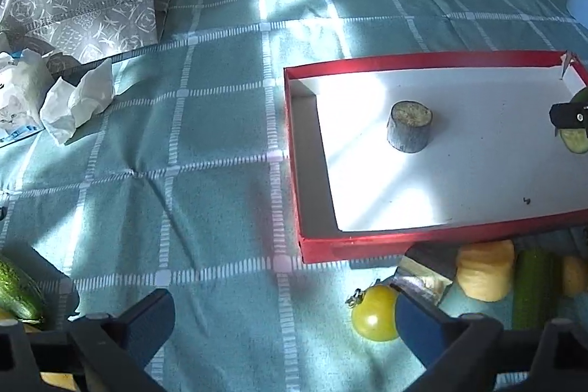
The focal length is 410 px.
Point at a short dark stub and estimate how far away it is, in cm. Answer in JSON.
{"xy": [410, 127], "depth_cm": 30.8}
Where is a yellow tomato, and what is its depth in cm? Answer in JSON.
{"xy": [376, 312], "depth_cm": 23.2}
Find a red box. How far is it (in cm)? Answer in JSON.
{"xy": [474, 234], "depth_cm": 25.9}
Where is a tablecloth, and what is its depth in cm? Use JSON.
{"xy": [199, 176], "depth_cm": 34.4}
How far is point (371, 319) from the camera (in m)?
0.23
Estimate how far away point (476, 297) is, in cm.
24.8
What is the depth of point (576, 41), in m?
0.43
